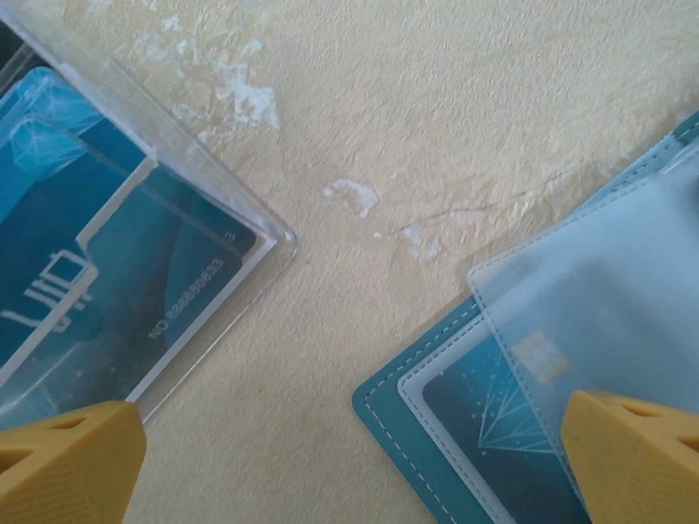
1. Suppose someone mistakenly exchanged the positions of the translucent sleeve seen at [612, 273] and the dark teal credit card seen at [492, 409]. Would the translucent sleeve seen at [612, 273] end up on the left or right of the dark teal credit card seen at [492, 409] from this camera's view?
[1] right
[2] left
2
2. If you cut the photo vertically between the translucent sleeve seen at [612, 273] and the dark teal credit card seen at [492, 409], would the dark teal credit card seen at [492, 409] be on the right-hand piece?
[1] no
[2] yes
1
